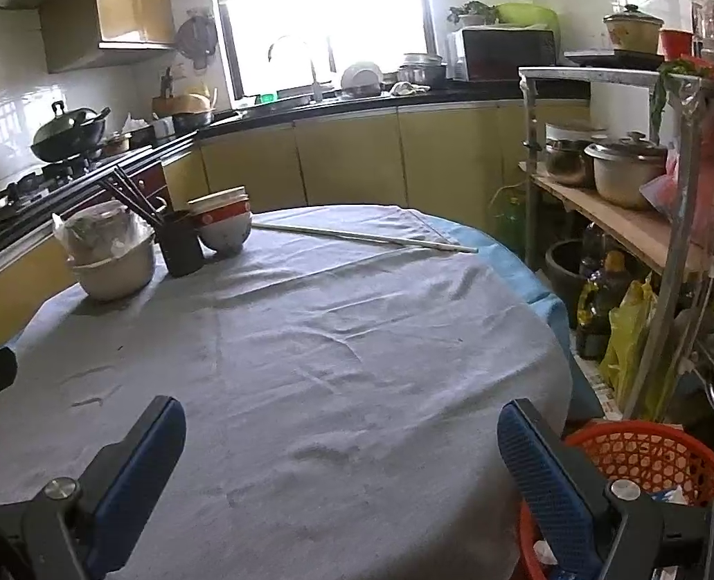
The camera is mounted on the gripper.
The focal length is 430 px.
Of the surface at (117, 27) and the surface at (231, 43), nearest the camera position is the surface at (117, 27).
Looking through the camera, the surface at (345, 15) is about 6.3 feet away.
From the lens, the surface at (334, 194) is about 5.8 feet away.
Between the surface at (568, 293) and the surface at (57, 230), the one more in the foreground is the surface at (57, 230).
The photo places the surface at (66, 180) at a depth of 3.3 feet.
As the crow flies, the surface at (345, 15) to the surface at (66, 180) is 5.5 feet.
